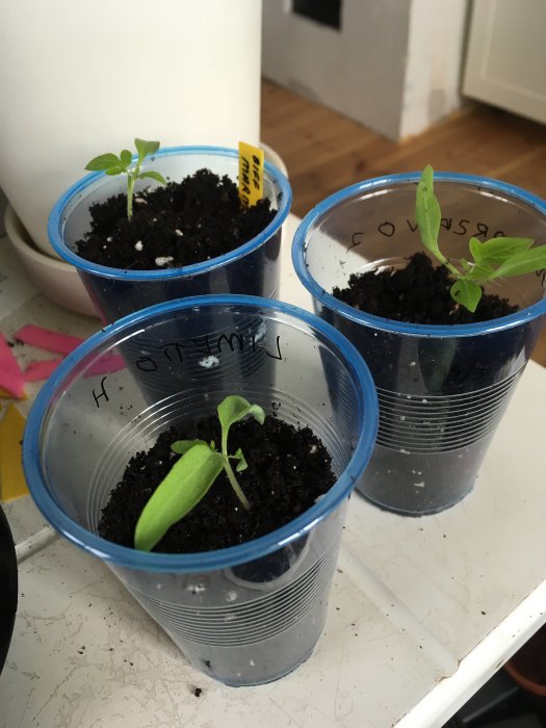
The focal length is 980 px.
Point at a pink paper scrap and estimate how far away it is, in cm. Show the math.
Location: (47, 339)
Edges: (15, 333), (78, 345)
Size in the image = sqrt((78 - 15)**2 + (345 - 333)**2) = 64 px
Actual size ~ 2.2 cm
Distance = focal length * actual size / size in the image = 980 * 2.2 / 64 = 33.7 cm
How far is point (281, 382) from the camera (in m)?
0.266
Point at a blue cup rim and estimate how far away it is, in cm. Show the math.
Location: (223, 553)
Edges: (29, 485), (375, 407)
Size in the image = sqrt((375 - 29)**2 + (485 - 407)**2) = 355 px
Actual size ~ 7.6 cm
Distance = focal length * actual size / size in the image = 980 * 7.6 / 355 = 21.0 cm
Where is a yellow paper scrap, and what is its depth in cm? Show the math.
Location: (251, 174)
Edges: (250, 145), (251, 206)
Size in the image = sqrt((251 - 250)**2 + (206 - 145)**2) = 61 px
Actual size ~ 1.8 cm
Distance = focal length * actual size / size in the image = 980 * 1.8 / 61 = 28.9 cm
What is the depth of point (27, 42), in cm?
27.0
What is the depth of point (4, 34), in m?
0.268
